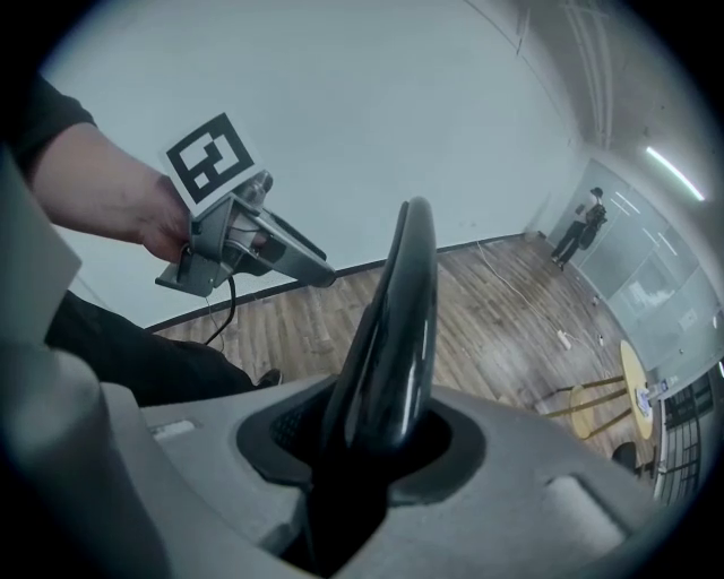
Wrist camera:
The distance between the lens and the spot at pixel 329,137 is 628 mm.
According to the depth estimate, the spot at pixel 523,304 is 1393 mm from the camera.
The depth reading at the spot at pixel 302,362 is 905 mm.
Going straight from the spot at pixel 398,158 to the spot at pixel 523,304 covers 1791 mm.
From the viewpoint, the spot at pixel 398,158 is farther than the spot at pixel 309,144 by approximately 219 mm.
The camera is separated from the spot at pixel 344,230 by 1057 mm.
